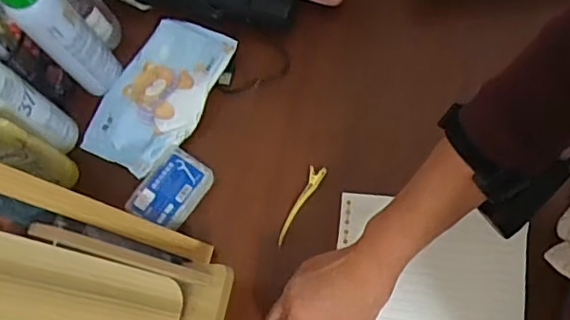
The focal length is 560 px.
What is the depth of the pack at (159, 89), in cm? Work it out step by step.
Endpoints: (196, 24), (121, 166)
Physical size ≈ 16.4 cm
Size in pixels = √((196 - 121)² + (166 - 24)²) = 161 px
Depth = focal length · physical size / size in pixels = 560 · 16.4 / 161 = 57.0 cm
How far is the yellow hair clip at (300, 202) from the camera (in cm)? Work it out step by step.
Endpoints: (318, 168), (281, 246)
Physical size ≈ 8.4 cm
Size in pixels = √((318 - 281)² + (246 - 168)²) = 86 px
Depth = focal length · physical size / size in pixels = 560 · 8.4 / 86 = 54.7 cm
